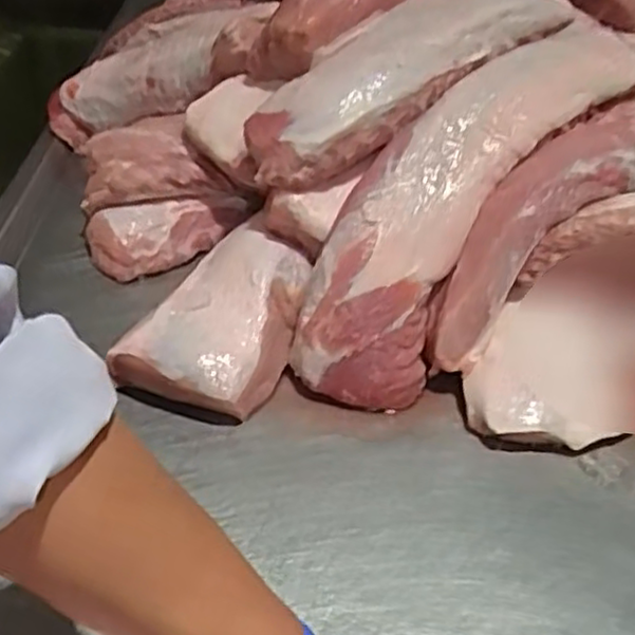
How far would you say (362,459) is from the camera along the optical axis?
25.14 inches

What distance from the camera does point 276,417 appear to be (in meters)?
0.669

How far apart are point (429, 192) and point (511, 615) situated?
0.371m

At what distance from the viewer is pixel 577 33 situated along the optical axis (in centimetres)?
82.3

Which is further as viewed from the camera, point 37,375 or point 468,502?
point 468,502

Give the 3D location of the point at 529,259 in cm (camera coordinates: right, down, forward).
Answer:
(19.3, -5.3, 68.4)

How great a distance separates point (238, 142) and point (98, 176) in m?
0.166

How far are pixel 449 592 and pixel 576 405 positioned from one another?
208 mm

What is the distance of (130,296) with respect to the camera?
78.5 cm

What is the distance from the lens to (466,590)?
53.3 centimetres

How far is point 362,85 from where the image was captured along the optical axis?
2.299 ft

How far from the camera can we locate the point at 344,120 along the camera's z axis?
0.699m

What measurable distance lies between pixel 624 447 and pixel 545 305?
14.4 centimetres

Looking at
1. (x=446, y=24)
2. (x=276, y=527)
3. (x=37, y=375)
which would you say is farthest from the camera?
(x=446, y=24)

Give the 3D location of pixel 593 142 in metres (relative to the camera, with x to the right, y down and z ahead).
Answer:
(0.259, -0.165, 0.711)

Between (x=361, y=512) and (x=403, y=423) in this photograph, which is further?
(x=403, y=423)

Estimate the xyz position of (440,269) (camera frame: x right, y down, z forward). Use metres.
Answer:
(0.111, -0.043, 0.681)

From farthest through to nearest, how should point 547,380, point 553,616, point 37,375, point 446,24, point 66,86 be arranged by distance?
point 66,86 > point 446,24 > point 547,380 > point 553,616 > point 37,375

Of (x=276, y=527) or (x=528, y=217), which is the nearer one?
(x=276, y=527)

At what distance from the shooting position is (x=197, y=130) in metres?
0.809

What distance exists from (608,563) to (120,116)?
0.753 meters

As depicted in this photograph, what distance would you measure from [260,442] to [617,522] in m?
0.295

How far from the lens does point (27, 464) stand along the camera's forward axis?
0.277 metres
